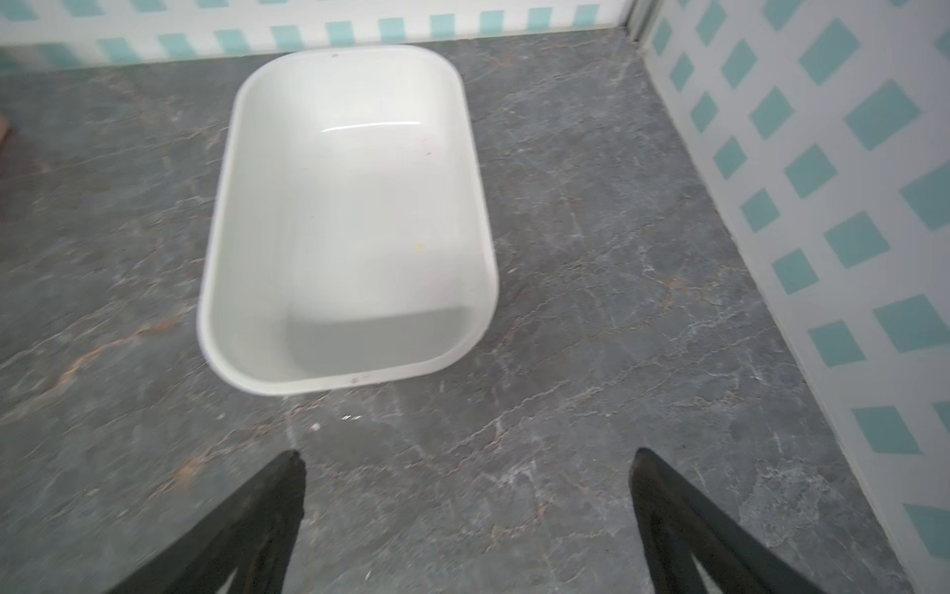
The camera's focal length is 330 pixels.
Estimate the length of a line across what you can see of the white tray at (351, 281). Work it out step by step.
Physical span ≈ 16.3 cm
Opposite edges: (210, 234), (483, 199)
Apparent span = √((483 - 210)² + (234 - 199)²) = 275 px
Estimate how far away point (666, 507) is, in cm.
7.8
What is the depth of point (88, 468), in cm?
20.6
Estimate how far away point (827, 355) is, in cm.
26.9
